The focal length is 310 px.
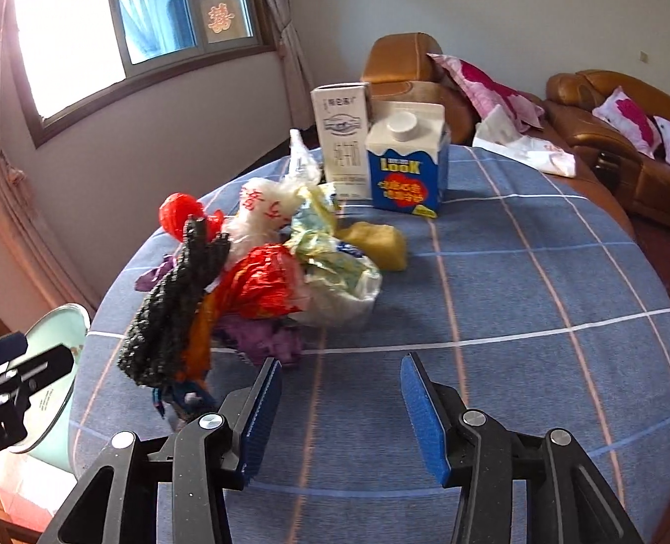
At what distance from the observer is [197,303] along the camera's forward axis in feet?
0.586

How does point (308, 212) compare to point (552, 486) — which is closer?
point (552, 486)

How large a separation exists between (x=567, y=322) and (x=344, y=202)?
0.256 meters

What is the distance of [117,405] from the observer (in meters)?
0.170

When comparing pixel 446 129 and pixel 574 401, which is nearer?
pixel 574 401

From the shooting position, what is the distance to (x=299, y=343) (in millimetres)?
198

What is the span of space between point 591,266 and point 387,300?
194 millimetres

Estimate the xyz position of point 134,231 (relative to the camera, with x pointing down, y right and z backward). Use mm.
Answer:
(-202, -945, -1217)

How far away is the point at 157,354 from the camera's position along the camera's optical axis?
142mm

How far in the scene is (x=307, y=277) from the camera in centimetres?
20.8

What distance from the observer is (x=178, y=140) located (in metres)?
1.351

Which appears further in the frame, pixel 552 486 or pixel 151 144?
pixel 151 144

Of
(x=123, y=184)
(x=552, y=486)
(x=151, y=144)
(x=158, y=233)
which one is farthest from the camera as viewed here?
(x=151, y=144)

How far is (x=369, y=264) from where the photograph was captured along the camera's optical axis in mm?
199

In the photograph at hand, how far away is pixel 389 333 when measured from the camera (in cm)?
20.2

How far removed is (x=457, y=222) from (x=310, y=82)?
2415mm

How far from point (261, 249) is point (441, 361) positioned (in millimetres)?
131

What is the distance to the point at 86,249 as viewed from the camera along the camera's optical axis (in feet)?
3.199

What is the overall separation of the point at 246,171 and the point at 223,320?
1.924 m

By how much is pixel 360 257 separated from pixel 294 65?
94.99 inches

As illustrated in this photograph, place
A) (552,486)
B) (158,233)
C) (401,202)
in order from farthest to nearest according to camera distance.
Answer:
(158,233), (401,202), (552,486)

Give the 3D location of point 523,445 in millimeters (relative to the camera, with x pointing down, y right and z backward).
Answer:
(48, 53, -64)

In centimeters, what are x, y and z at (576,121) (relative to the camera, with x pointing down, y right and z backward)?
(-85.6, 132.8, -114.6)
